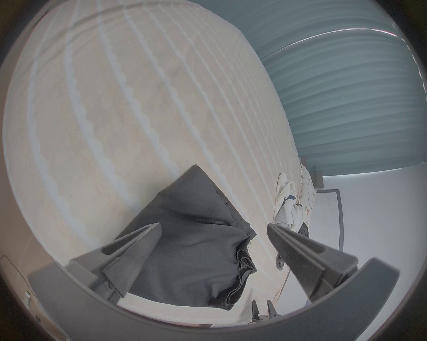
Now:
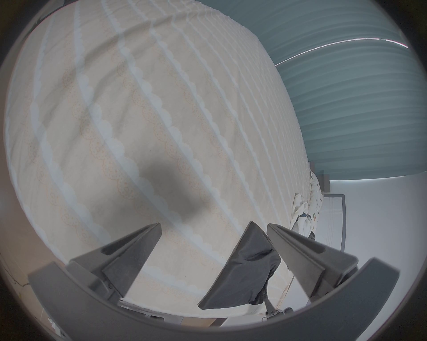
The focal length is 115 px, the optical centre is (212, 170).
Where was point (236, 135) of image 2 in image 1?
[180, 69]
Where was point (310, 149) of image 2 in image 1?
[300, 144]
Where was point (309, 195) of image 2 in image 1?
[300, 187]
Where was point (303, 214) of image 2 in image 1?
[291, 196]
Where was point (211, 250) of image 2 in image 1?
[113, 171]
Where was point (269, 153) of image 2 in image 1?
[232, 105]
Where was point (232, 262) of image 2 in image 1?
[150, 210]
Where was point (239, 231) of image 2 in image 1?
[171, 168]
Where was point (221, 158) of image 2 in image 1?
[152, 77]
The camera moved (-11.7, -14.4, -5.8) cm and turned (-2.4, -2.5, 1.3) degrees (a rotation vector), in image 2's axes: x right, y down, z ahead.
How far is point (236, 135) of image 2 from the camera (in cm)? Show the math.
Match in image 1: (180, 69)
Lens distortion: too large to triangulate
Depth by eye ≈ 24.1 cm
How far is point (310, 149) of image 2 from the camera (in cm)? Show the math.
Match in image 1: (300, 144)
Lens distortion: too large to triangulate
Depth by eye ≈ 125.0 cm
